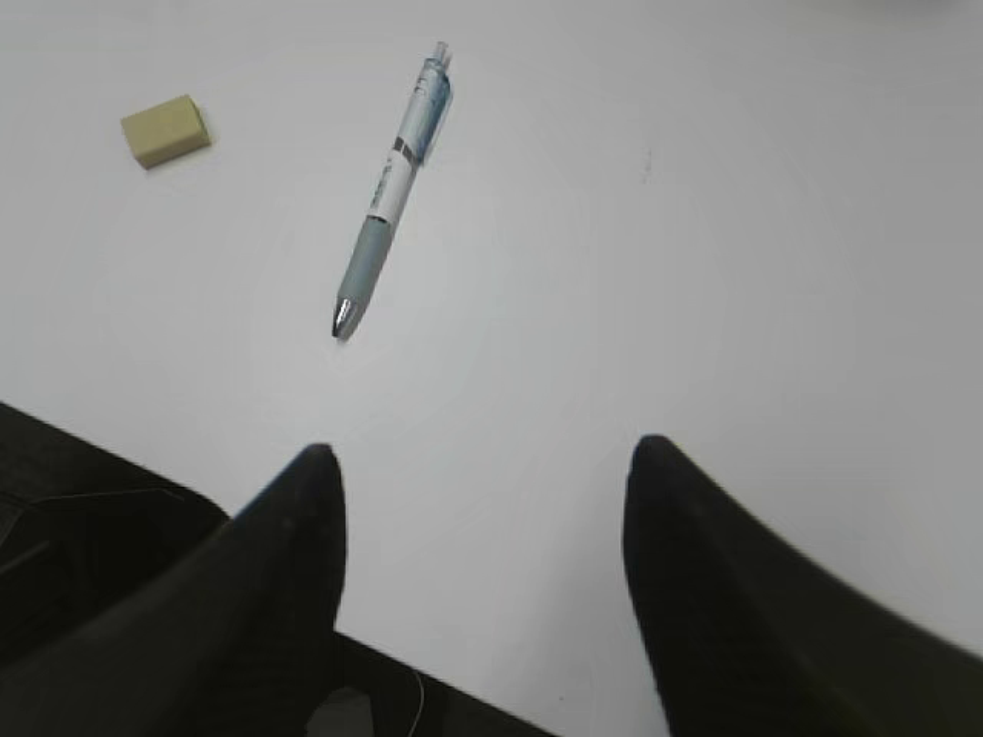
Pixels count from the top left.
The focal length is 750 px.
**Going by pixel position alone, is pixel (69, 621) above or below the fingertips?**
Below

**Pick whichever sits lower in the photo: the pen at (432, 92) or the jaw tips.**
The jaw tips

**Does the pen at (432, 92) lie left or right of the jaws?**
Left

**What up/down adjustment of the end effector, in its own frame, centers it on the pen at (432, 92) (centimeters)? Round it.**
Up 3 centimeters

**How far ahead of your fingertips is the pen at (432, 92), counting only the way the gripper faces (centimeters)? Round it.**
26 centimeters

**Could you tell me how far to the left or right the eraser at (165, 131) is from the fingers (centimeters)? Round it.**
Left 14 centimeters

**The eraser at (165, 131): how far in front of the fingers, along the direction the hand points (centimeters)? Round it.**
24 centimeters

